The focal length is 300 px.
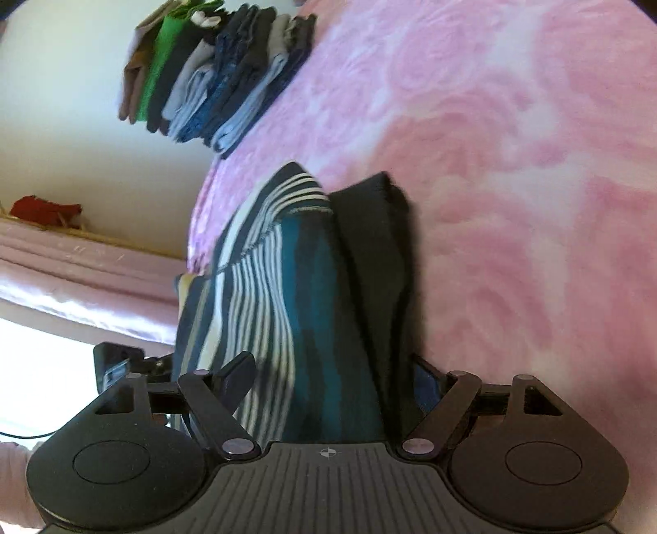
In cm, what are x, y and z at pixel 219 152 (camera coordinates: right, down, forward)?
(-22.3, -28.7, 60.6)

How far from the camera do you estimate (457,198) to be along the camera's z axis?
0.136 meters

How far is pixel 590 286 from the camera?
0.258 feet

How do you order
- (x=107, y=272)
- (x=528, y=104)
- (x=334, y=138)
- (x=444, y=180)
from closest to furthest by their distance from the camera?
(x=528, y=104) < (x=444, y=180) < (x=334, y=138) < (x=107, y=272)

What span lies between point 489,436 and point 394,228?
0.361ft

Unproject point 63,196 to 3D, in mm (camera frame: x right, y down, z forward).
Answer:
(-1542, -528, 1319)

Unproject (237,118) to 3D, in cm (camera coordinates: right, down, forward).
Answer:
(-16.3, -31.9, 52.3)

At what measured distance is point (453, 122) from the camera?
141mm

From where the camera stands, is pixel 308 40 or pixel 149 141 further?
pixel 149 141

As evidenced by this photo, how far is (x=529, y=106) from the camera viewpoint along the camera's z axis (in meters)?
0.102

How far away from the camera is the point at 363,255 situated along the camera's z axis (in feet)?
0.504

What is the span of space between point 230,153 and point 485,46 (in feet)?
1.906

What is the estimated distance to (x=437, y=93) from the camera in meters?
0.154

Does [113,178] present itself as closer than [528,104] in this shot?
No

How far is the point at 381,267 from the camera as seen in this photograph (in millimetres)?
148

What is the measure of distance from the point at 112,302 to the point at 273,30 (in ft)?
4.194

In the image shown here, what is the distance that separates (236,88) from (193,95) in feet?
0.285

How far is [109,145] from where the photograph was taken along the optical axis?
4.286 feet

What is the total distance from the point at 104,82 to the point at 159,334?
55.60 inches

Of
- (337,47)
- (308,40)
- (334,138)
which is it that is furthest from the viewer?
(308,40)

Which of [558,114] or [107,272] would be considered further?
[107,272]

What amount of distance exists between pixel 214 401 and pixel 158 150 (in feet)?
5.884

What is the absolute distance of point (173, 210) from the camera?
1647 millimetres
